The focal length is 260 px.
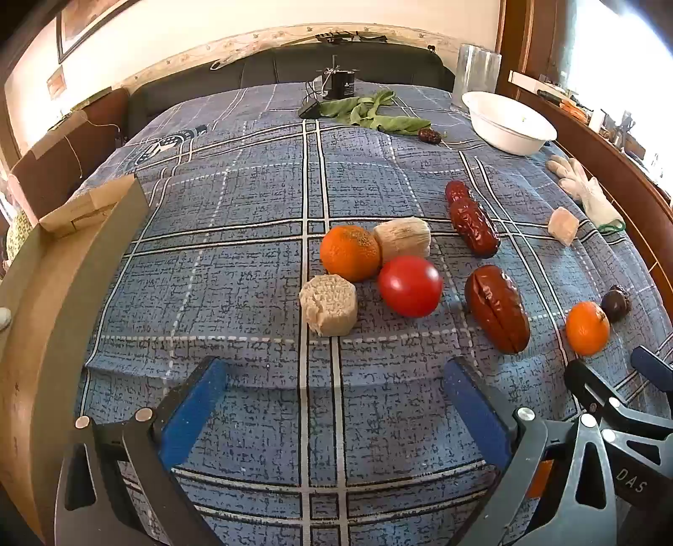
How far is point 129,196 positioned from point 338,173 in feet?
0.58

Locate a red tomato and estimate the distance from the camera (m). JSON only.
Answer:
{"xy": [410, 286], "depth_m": 0.112}

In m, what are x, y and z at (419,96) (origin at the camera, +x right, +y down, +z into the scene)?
(0.165, -0.367, 0.394)

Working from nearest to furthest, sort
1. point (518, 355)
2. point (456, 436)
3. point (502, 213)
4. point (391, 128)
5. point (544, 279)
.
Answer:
point (456, 436) → point (518, 355) → point (544, 279) → point (502, 213) → point (391, 128)

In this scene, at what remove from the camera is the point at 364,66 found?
34.31 inches

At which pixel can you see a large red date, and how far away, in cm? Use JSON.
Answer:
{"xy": [496, 309], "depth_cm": 10.5}

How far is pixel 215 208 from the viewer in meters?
0.18

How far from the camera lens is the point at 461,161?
0.21 metres

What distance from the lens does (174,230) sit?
0.17 m

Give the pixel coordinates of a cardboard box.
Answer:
(84, 210)

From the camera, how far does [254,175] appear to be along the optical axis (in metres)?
0.20

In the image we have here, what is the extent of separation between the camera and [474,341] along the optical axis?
11.7cm

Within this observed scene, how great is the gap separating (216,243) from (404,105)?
0.39 m

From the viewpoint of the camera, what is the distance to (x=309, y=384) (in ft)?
0.35

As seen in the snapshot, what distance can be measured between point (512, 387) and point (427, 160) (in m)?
0.20

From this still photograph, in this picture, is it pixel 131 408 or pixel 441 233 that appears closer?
pixel 131 408

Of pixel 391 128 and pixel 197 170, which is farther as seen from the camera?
pixel 391 128

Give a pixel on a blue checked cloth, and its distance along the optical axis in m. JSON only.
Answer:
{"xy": [236, 235], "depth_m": 0.163}

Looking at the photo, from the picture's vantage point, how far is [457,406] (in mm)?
89

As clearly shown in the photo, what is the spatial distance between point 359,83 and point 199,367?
0.59 m

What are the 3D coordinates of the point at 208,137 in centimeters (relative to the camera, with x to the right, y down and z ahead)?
(-16.7, -19.1, 27.2)
